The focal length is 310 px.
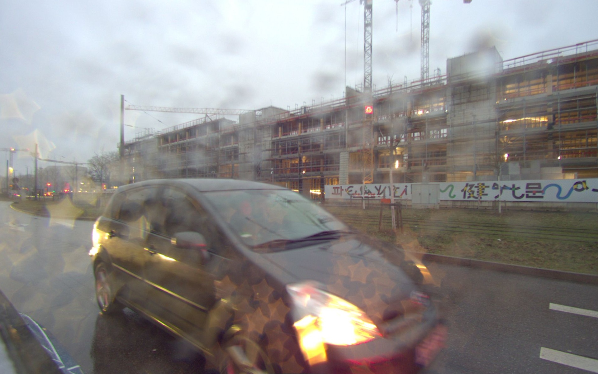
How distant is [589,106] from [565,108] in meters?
2.23

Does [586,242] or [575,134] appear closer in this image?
[586,242]

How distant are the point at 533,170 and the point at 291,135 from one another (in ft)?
133

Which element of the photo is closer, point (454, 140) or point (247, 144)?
point (454, 140)

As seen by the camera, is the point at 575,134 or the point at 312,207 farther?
the point at 575,134

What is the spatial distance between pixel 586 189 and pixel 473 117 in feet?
52.5

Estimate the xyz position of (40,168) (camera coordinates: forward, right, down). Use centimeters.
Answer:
(5040, -4114, -277)

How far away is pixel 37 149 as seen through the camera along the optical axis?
54221 millimetres

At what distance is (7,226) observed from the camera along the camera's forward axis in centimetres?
1370

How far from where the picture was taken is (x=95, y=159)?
98.3 ft

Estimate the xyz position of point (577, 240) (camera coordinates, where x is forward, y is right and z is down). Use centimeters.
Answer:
(955, 870, 164)

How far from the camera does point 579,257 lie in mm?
6381

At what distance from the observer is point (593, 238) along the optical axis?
32.9ft

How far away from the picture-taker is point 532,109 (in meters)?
35.1

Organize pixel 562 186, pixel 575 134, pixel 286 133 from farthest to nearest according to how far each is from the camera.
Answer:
pixel 286 133 → pixel 575 134 → pixel 562 186

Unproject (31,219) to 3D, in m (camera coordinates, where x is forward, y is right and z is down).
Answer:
(16.51, -13.95, 1.75)

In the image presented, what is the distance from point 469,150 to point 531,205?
40.2ft

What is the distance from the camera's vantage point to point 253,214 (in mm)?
3998

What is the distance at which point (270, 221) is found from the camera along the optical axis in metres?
4.05

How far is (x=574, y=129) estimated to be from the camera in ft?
106

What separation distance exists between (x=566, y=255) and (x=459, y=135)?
129 ft

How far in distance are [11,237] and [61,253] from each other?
459 centimetres

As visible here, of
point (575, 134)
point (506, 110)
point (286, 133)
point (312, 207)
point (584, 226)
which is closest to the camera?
point (312, 207)
